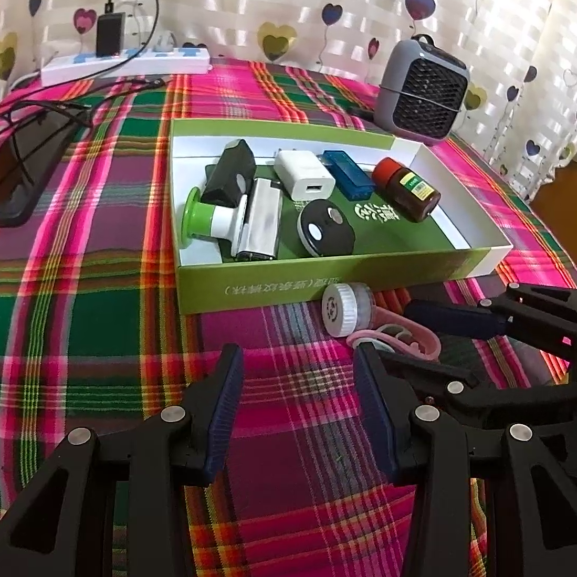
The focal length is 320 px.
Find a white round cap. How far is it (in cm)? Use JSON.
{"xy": [347, 305], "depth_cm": 15.3}
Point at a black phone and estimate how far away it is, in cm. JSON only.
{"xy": [27, 156], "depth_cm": 18.3}
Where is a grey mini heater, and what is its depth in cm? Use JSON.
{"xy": [423, 83], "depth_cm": 32.0}
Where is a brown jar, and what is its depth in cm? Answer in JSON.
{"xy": [402, 187], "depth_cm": 24.0}
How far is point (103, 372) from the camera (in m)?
0.120
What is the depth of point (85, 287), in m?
0.143
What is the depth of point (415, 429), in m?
0.072
